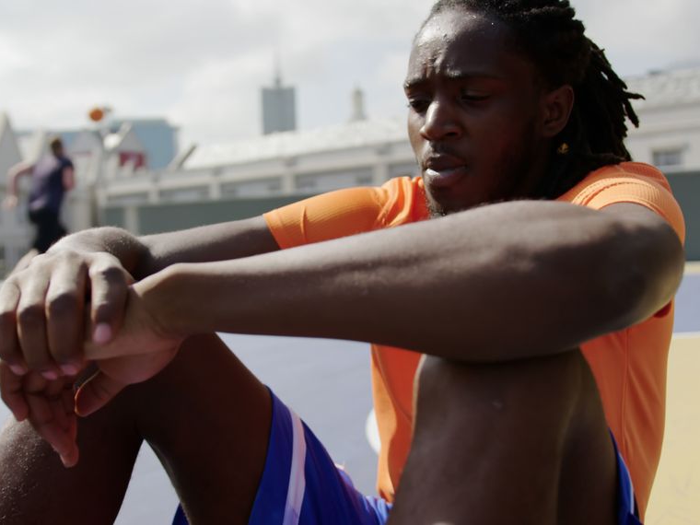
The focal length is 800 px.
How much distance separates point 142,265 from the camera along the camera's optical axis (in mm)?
1704

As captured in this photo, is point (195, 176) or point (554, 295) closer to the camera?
point (554, 295)

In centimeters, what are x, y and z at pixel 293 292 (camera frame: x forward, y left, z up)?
(103, 7, -4)

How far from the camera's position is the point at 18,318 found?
3.66ft

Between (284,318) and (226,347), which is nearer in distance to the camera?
(284,318)

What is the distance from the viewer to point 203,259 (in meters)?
1.73

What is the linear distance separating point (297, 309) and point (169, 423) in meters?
0.57

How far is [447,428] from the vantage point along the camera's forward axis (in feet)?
3.36

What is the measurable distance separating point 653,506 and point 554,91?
145cm

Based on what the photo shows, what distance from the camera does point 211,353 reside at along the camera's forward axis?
1479 mm

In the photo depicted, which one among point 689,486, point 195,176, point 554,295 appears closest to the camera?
point 554,295

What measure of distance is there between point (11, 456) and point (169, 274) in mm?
593

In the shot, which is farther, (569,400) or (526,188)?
(526,188)

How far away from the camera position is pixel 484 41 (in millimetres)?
1494

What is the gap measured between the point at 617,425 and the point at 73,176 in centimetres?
949

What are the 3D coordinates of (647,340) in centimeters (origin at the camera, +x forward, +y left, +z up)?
(127, -47, -12)

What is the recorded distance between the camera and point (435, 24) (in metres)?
1.57

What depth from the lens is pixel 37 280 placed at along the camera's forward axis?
3.79 feet

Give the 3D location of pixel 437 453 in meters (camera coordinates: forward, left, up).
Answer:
(1.02, -0.11, -0.24)

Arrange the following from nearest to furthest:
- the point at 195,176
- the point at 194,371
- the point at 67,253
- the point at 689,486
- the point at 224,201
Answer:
the point at 67,253
the point at 194,371
the point at 689,486
the point at 224,201
the point at 195,176

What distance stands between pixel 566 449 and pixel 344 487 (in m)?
0.60

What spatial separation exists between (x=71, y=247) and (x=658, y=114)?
28.2m

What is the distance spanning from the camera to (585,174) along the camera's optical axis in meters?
1.59
